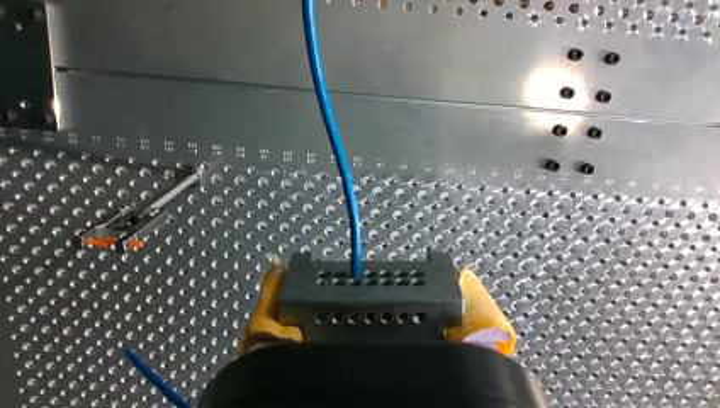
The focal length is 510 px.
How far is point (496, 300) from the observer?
483 mm

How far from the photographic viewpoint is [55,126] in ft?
1.387

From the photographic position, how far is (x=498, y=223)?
45.7 centimetres

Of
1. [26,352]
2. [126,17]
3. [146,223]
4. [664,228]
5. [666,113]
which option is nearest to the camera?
[146,223]

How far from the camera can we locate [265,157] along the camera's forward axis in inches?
17.21

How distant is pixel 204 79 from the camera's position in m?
0.418

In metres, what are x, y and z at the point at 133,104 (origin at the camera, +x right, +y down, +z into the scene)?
(-0.189, -0.094, 0.423)

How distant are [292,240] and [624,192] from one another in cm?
29.5

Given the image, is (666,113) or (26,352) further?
(26,352)

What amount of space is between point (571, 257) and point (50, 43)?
47.5cm

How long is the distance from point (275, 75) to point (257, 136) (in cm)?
5.3

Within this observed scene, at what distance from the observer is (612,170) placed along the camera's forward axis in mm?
443

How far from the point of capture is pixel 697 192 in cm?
45.0

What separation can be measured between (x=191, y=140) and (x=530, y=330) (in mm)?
356

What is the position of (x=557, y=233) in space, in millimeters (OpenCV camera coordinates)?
(176, 14, 461)

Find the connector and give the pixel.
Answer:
(371,294)

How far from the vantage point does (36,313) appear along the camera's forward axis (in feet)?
1.576

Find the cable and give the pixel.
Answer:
[335, 145]

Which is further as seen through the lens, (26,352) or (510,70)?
(26,352)
